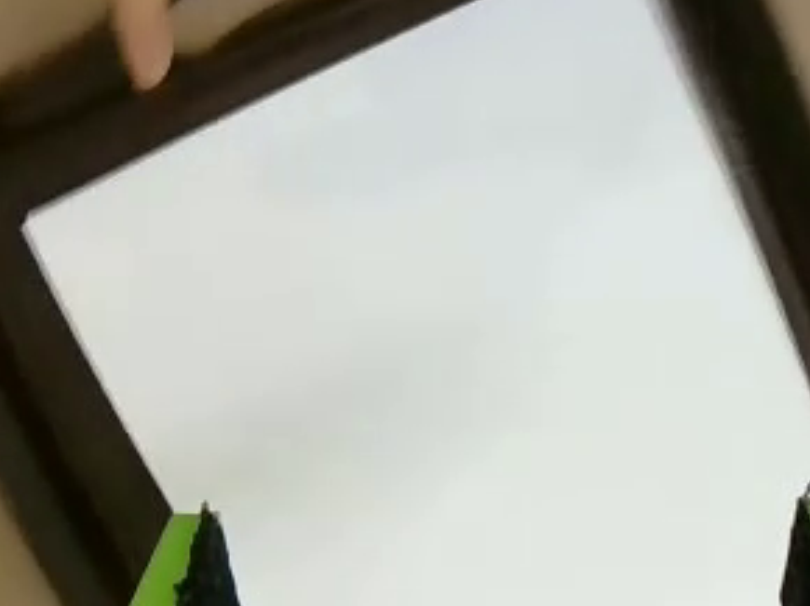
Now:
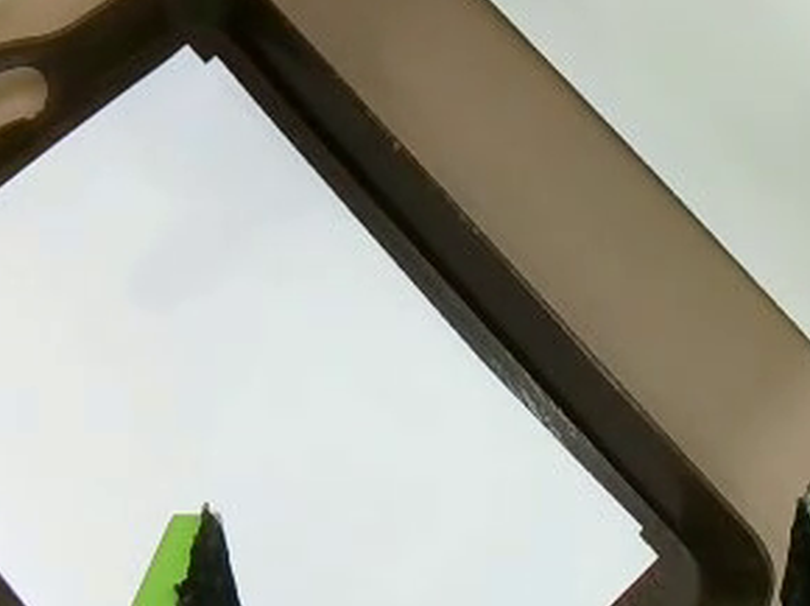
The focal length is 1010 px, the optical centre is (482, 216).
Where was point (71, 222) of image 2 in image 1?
[400, 150]
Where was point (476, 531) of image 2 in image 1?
out of view
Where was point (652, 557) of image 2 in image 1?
out of view
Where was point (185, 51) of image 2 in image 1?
out of view
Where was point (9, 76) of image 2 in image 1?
out of view
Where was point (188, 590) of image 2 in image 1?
on the gripper
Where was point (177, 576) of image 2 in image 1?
on the gripper
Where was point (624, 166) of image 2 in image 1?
out of view
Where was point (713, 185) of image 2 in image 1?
out of view
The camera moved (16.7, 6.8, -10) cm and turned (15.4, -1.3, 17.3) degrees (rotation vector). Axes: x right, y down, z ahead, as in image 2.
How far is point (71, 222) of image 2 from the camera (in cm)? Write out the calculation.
Match in image 1: (400, 150)
Lens distortion: too large to triangulate
Depth ≈ 41.5 cm
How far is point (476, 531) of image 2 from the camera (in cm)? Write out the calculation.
Match in image 1: out of view, so can't triangulate
Depth ≈ 39.9 cm
